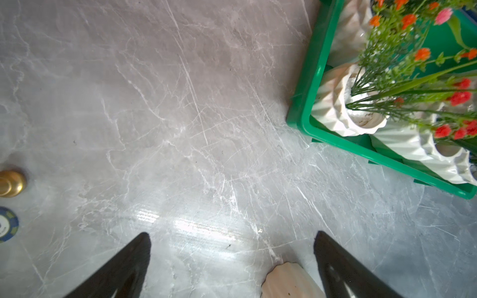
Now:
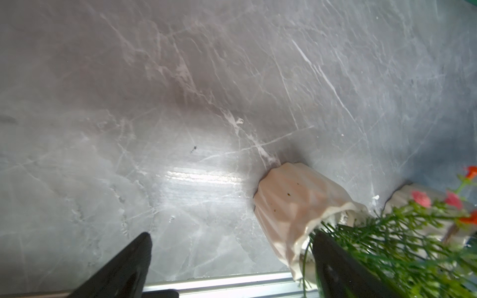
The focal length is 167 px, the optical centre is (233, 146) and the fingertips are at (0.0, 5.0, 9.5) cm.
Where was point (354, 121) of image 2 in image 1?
[334, 237]
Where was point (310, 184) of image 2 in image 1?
[303, 288]
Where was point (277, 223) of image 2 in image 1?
out of view
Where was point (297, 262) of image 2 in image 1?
out of view
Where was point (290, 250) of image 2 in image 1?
out of view
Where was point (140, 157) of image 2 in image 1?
[195, 248]
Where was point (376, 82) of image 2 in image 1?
[348, 213]
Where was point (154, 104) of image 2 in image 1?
[212, 216]
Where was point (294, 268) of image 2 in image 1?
out of view
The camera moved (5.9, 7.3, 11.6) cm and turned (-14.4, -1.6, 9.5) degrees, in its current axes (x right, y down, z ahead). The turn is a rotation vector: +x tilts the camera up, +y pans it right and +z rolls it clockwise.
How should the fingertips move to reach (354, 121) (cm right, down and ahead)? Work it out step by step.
Same point in image 1: (334, 237)
Lens distortion: small, but non-square pixels can throw off triangulation
Depth ~ 21.0 cm
Right of the camera ~ 15.2 cm
Down from the camera ~ -2.9 cm
From the fingertips = (right, down, depth) - fingertips = (15.2, -2.9, 21.0) - (0.0, 5.0, 9.5) = (15.2, -7.9, 11.5) cm
If I closed now, would that point be between the fingertips? no
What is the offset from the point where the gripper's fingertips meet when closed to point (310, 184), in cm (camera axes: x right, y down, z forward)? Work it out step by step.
Same point in image 1: (303, 288)
Lens distortion: small, but non-square pixels can throw off triangulation
Depth ~ 15.4 cm
Right of the camera ~ 7.1 cm
Down from the camera ~ 3.3 cm
From the fingertips = (right, down, depth) - fingertips = (7.1, 3.3, 15.4) - (0.0, 5.0, 9.5) = (7.1, -1.7, 5.9) cm
If I closed now, would that point be between the fingertips? no
